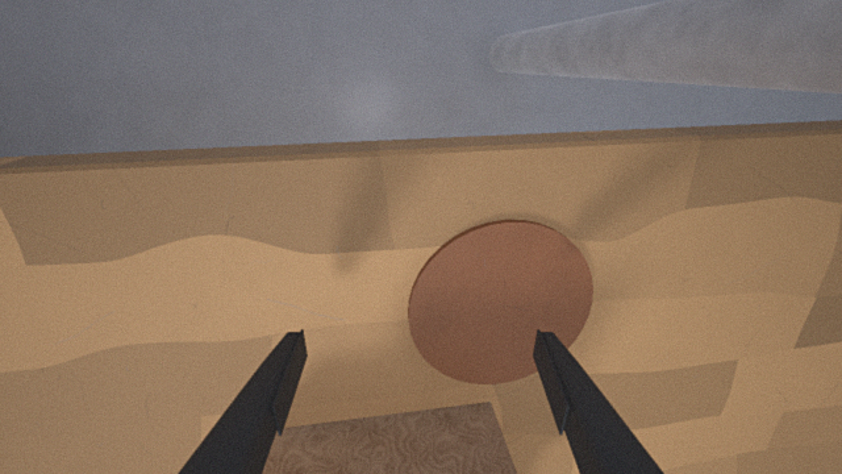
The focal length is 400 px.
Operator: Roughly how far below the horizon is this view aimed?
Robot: about 66°
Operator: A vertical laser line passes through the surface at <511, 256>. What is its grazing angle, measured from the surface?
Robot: about 90°
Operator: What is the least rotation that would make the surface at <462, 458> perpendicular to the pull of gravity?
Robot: about 90°
